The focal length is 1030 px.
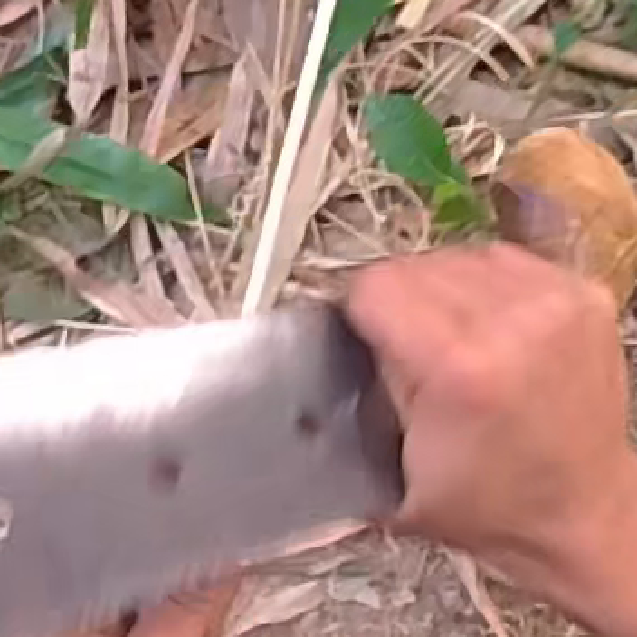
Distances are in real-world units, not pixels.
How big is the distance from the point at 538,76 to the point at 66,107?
335mm

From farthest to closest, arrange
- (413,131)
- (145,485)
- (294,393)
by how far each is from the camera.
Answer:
(413,131) → (294,393) → (145,485)

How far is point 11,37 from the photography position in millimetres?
775

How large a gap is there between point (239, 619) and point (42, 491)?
506mm

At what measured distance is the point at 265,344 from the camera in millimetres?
317

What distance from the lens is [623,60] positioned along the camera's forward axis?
2.501 feet

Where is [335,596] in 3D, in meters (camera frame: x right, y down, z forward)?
(0.012, 0.201, 0.738)

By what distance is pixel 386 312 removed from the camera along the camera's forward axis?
32.6 cm

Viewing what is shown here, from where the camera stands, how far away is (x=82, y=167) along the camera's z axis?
0.723 metres

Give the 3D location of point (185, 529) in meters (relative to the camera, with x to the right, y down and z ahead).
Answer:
(-0.037, 0.059, 0.281)

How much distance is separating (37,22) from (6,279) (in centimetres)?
19.2

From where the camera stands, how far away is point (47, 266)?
76.7 centimetres

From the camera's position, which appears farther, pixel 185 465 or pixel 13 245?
pixel 13 245

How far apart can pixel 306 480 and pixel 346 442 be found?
2.0 centimetres

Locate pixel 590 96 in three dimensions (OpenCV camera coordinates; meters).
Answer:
(0.188, -0.153, 0.779)

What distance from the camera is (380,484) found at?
0.326 meters

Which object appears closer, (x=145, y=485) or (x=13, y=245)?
(x=145, y=485)

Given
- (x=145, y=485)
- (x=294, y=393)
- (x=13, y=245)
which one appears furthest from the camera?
(x=13, y=245)

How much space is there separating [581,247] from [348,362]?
0.385 feet

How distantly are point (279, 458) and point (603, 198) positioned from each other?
18.4 centimetres

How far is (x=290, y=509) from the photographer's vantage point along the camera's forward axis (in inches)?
12.00

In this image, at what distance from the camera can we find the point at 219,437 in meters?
0.297

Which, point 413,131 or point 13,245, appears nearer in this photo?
point 413,131
